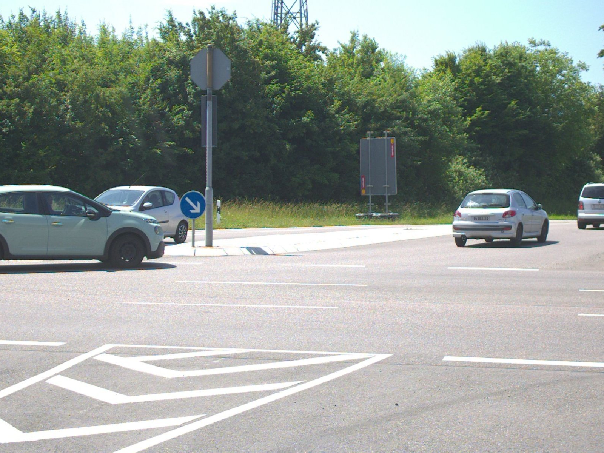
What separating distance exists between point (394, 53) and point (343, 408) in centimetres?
7096

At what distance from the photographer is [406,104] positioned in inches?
2807

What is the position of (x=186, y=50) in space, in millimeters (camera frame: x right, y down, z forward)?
(-5670, -8581, 63380)

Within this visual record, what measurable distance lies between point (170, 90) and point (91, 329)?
46800mm

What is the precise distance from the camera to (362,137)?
67976 mm

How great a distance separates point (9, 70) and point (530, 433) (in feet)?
175

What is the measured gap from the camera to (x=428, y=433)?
8436 millimetres

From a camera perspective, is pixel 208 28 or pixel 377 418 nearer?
pixel 377 418

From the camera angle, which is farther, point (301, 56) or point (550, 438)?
point (301, 56)

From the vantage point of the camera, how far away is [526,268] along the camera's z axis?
23.3m

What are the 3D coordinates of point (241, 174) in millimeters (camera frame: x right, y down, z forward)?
(-2979, -2527, 63566)

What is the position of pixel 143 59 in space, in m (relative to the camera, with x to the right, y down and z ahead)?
(-7.81, -8.15, 63.52)

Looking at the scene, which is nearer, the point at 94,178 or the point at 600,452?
the point at 600,452

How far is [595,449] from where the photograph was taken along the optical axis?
805 centimetres

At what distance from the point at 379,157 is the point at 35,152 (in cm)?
1664

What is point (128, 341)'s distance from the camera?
1326 centimetres

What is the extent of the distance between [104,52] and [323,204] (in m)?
12.6

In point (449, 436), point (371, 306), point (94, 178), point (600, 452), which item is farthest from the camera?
point (94, 178)

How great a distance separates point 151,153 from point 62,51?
609 cm

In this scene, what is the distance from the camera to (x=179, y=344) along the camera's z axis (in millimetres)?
13052

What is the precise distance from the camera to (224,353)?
12433 mm

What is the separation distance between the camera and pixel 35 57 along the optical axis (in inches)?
2292

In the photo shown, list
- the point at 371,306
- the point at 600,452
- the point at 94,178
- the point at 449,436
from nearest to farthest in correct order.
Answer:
1. the point at 600,452
2. the point at 449,436
3. the point at 371,306
4. the point at 94,178
